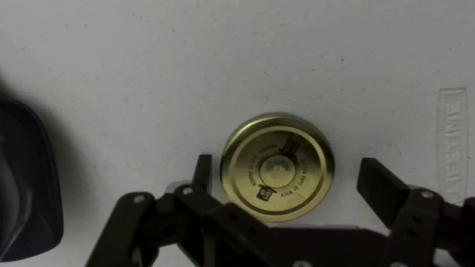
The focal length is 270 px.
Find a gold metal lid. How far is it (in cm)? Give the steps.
Location: (277, 162)
Edge pixels: (231, 136), (324, 197)
Apparent span = √((324 - 231)² + (197 - 136)²) = 111 px
Actual span ≈ 6.5 cm
Depth = focal length · actual span / apparent span = 270 · 6.5 / 111 = 15.8 cm
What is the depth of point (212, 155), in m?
0.15
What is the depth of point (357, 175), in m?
0.16
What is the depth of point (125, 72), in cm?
14.6
